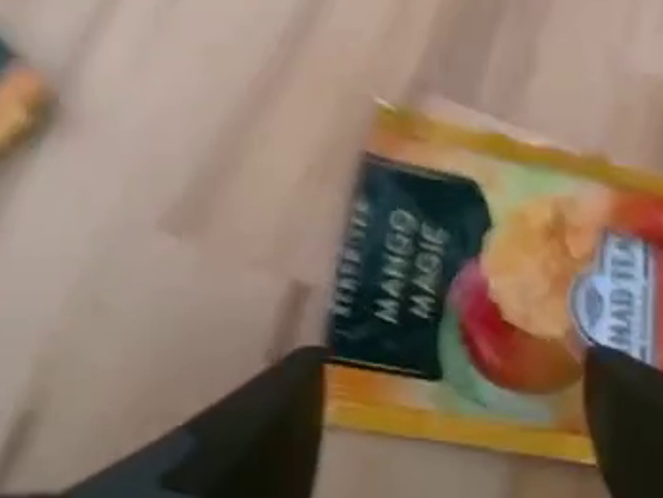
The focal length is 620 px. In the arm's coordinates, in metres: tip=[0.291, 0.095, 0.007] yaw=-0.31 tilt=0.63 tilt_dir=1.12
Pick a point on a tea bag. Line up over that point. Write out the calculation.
Tea bag: at (522, 284)
Going straight down, the gripper lands at: (445, 386)
Gap right in the image ≈ 0.016 m
Gap up in the image ≈ 0.021 m
Image right, in the arm's axes = (cos(yaw), sin(yaw)) = (cos(-0.31), sin(-0.31)) = (0.952, -0.305)
Image up, in the arm's axes = (-sin(yaw), cos(yaw)) = (0.305, 0.952)
Move = gap right · image right + gap up · image up = 0.016 · (0.952, -0.305) + 0.021 · (0.305, 0.952) = (0.022, 0.015) m
Target = tip + move = (0.291, 0.095) + (0.022, 0.015) = (0.313, 0.110) m
Distance to move = √(0.022² + 0.015²) = 0.027 m
Already lined up (within 0.02 m)? 0.027 ≥ 0.02, so no
